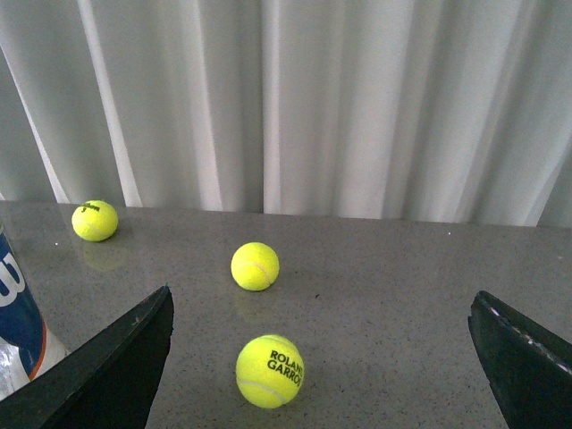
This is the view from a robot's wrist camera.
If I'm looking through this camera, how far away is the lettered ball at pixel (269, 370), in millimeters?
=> Around 330 mm
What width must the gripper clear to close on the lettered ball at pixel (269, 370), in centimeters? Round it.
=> Around 7 cm
